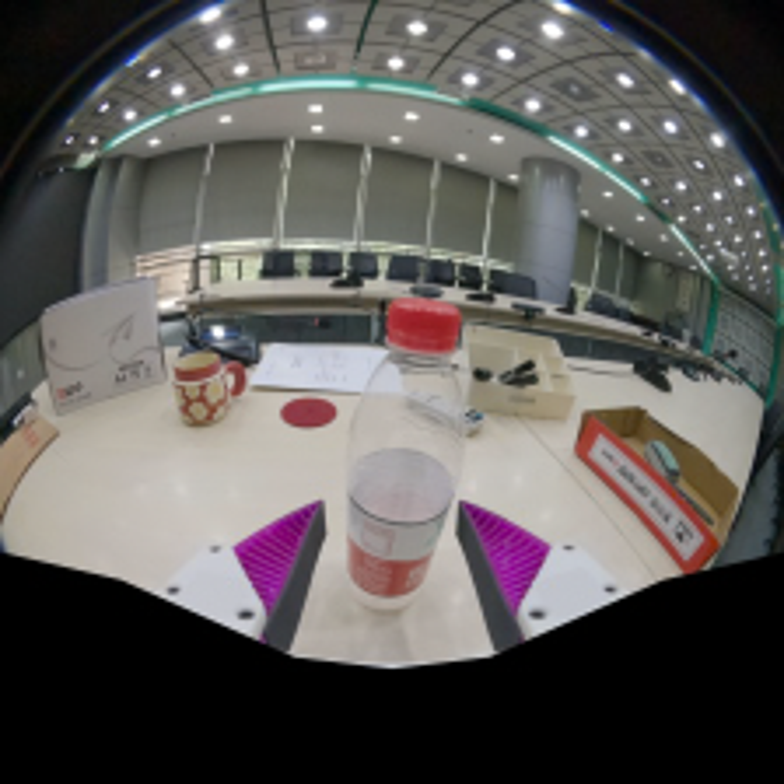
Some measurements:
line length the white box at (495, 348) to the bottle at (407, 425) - 493 mm.
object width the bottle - 52 mm.
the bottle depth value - 131 mm.
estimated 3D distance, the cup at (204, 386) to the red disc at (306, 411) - 166 mm.
